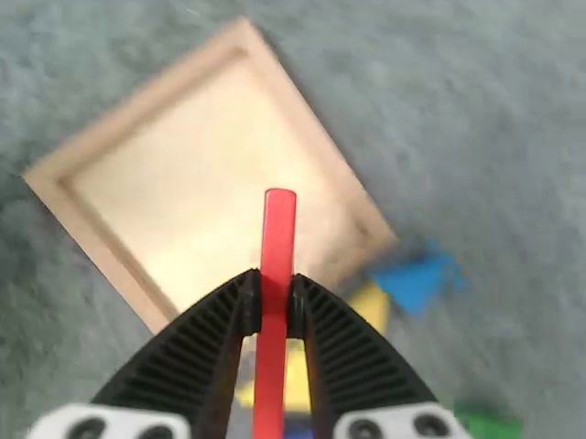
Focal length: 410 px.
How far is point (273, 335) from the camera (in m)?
0.124
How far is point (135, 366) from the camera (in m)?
0.085
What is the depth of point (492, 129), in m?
0.216
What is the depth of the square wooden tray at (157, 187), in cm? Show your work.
True span: about 12.6 cm
Edge pixels: (108, 278), (321, 126)
Apparent span = sqrt((321 - 108)^2 + (278 - 126)^2) = 262 px
Depth = focal length * true span / apparent span = 410 * 12.6 / 262 = 19.7 cm
